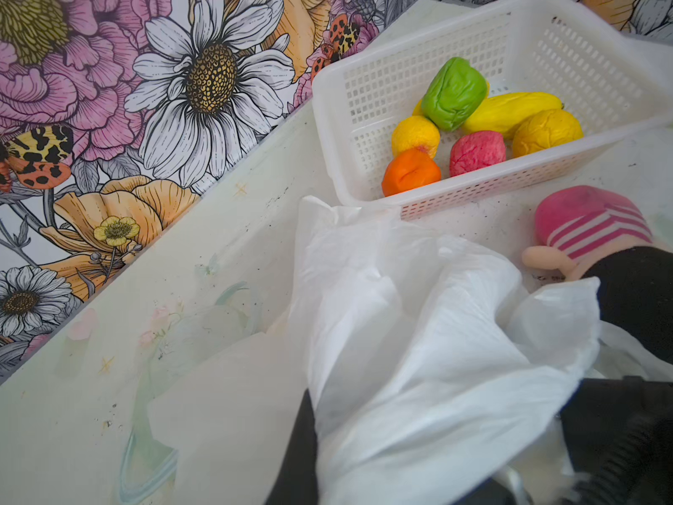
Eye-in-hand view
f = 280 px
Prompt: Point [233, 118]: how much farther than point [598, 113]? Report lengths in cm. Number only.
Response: 14.9

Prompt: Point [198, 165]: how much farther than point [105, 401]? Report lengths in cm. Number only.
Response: 11.9

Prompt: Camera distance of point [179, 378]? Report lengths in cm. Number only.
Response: 38.3

